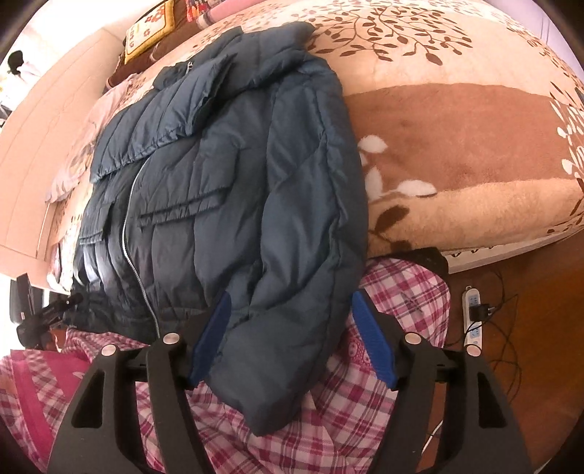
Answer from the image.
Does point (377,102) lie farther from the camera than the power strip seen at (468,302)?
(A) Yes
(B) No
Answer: B
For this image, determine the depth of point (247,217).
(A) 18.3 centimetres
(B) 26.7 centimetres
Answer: A
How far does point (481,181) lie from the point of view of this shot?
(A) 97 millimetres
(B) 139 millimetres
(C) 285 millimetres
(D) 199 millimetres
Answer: B
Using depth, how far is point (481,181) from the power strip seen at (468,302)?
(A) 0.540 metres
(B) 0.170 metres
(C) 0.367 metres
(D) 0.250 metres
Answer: A
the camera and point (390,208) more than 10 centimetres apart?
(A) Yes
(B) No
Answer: A
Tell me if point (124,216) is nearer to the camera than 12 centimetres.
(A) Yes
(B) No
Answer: B
